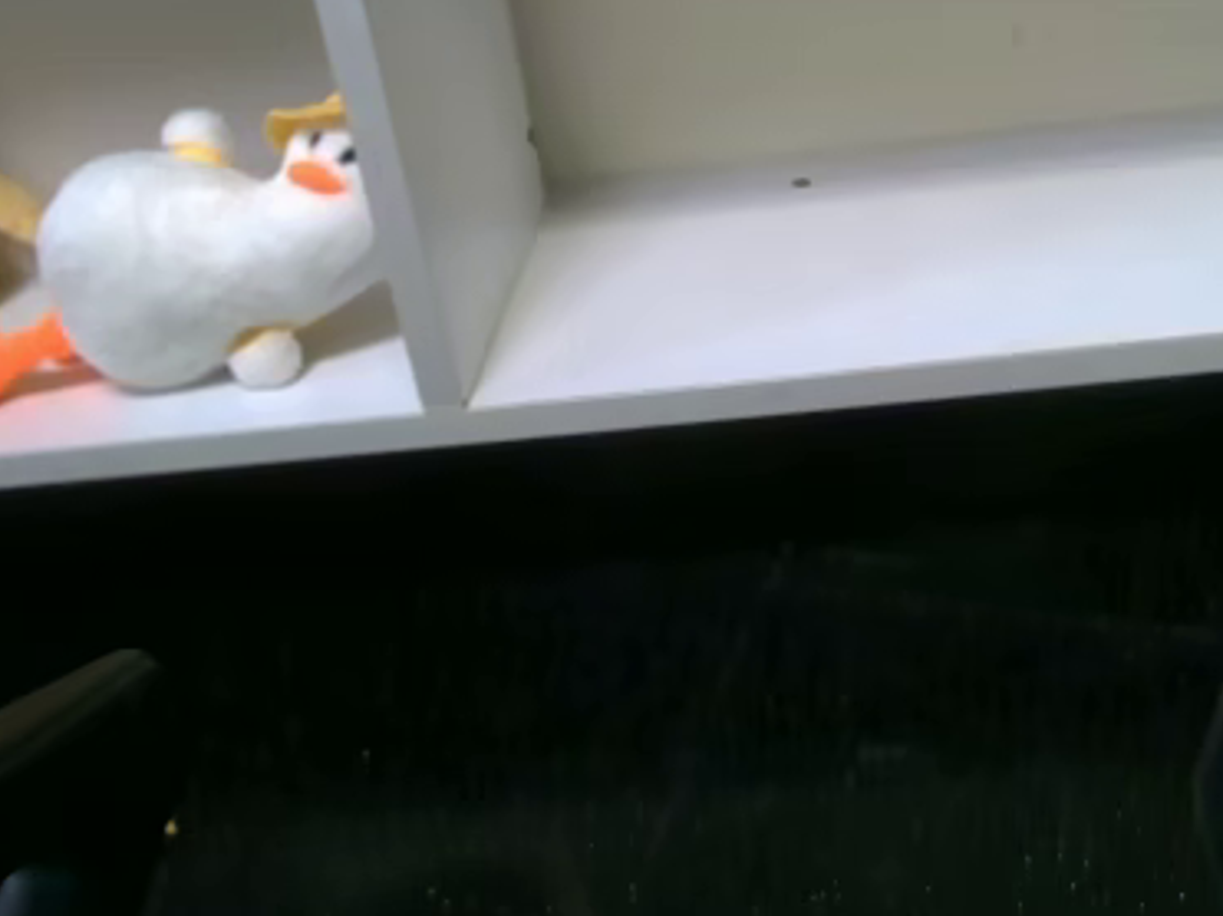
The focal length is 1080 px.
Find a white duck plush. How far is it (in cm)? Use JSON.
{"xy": [202, 258], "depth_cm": 32.8}
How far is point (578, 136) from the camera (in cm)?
46.5
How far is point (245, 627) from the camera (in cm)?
38.3
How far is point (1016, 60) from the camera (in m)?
0.447
